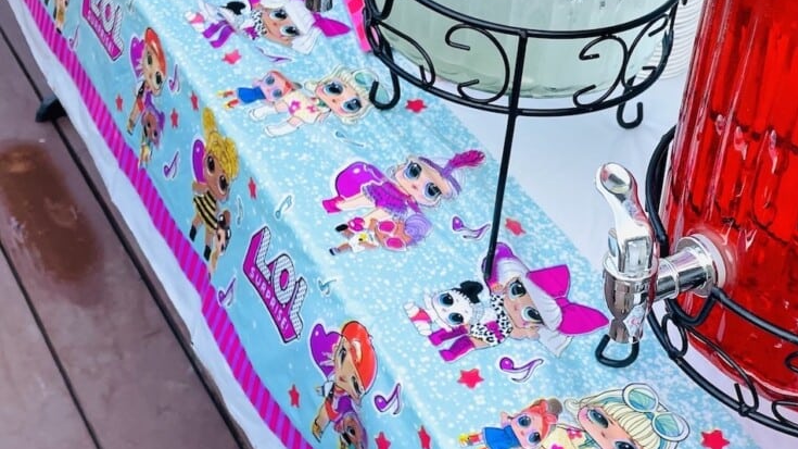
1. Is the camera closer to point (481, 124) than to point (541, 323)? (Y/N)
N.
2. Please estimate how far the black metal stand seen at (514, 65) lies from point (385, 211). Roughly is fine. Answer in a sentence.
A straight line from the black metal stand seen at (514, 65) to point (385, 211) would be 16 cm long.
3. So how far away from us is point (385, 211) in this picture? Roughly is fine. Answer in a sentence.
Point (385, 211) is at a depth of 109 cm.
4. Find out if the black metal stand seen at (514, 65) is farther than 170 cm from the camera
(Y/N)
N.
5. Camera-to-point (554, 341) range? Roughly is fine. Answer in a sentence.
Relative to the camera, point (554, 341) sits at a depth of 102 cm.
